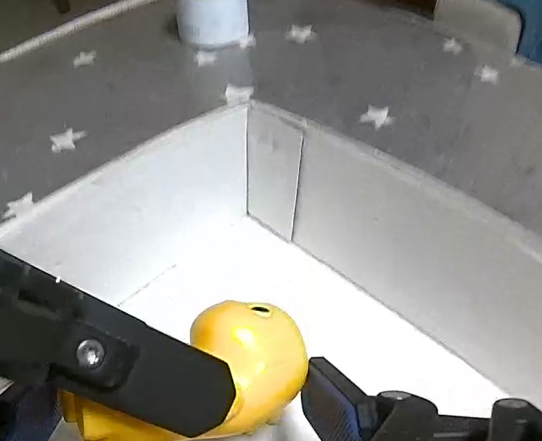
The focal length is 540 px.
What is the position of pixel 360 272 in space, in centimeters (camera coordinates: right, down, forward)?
(4.0, 2.3, 23.8)

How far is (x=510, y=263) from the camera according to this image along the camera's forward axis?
18.2 cm

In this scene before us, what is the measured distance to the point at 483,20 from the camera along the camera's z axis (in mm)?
1000

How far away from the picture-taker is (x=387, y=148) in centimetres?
33.0

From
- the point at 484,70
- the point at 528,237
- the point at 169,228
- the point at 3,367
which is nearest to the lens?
the point at 3,367

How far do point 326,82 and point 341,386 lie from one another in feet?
1.008

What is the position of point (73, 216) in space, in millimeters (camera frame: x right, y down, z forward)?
(-72, -2, 189)

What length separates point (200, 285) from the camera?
0.796 ft

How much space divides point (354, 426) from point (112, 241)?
0.455 feet

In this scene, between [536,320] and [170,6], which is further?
[170,6]

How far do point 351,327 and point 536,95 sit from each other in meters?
0.282

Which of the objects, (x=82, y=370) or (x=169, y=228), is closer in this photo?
(x=82, y=370)

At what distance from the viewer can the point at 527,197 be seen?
0.298 metres

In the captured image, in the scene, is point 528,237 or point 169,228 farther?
point 169,228

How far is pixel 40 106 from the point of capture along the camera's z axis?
1.230ft

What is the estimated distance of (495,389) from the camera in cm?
20.6

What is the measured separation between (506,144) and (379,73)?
0.387 ft

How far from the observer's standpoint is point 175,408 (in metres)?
0.109

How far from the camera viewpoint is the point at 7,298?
6.7cm

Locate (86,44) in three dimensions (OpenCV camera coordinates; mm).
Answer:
(-165, -164, 458)

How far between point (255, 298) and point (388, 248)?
62 millimetres

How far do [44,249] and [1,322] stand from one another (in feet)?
0.416

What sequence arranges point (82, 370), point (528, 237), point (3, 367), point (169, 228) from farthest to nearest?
point (169, 228) > point (528, 237) > point (82, 370) > point (3, 367)
